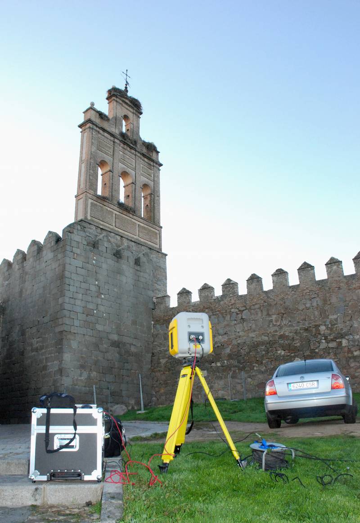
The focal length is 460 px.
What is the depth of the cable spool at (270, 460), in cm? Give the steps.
Opposite edges: (252, 459), (288, 462)
Real span ~ 35.8 cm
Apparent span = sqrt((288 - 252)**2 + (462 - 459)**2) = 36 px
Distance from the camera = focal length * real span / apparent span = 460 * 35.8 / 36 = 457.4 cm
